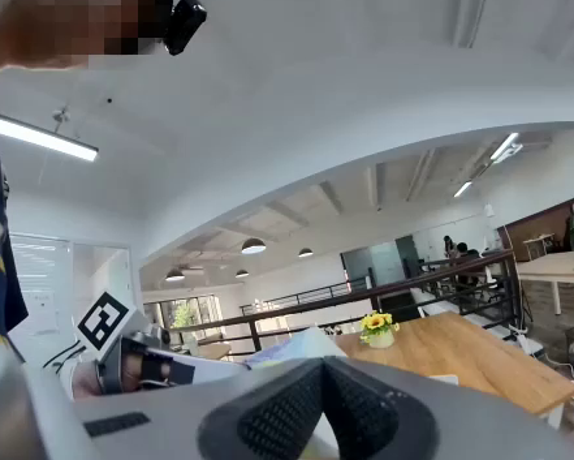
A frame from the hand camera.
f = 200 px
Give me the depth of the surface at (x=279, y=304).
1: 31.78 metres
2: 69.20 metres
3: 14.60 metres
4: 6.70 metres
4
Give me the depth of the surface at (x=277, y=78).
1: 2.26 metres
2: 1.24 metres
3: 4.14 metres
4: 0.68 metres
1
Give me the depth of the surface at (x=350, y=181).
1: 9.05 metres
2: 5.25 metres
2
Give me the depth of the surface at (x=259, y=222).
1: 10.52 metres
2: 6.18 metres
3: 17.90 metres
2
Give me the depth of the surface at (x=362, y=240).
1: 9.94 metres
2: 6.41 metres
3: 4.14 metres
2
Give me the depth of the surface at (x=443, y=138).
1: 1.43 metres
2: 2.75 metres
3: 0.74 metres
1
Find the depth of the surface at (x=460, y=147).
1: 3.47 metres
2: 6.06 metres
1
